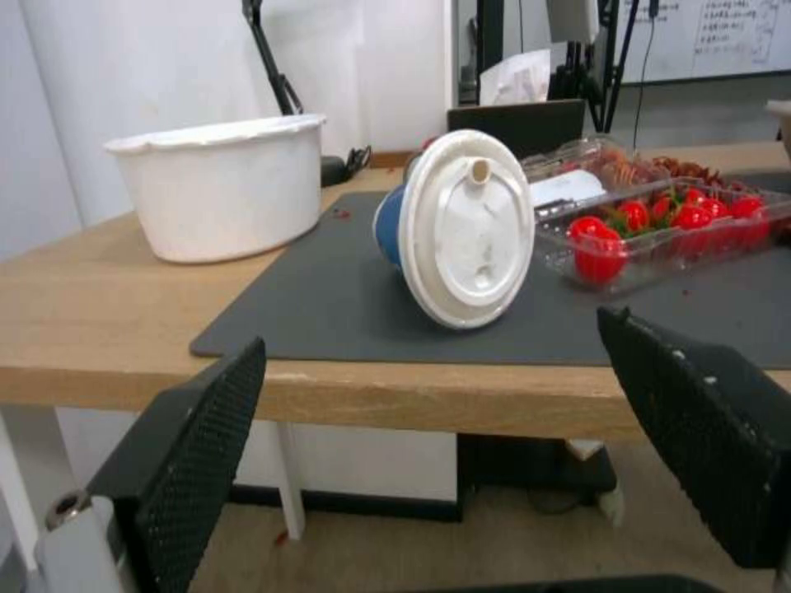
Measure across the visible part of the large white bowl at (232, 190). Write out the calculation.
Real size ≈ 17.9 cm
Opposite edges: (134, 204), (319, 178)
Size in pixels = √((319 - 134)² + (204 - 178)²) = 187 px
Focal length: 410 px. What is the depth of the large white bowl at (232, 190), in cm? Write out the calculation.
Distance = focal length · real size / size in pixels = 410 · 17.9 / 187 = 39.2 cm
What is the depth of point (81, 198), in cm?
96.9
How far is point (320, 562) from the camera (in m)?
1.060
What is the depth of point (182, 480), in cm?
7.8
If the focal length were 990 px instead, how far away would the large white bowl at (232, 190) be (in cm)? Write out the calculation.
Distance = focal length · real size / size in pixels = 990 · 17.9 / 187 = 94.8 cm
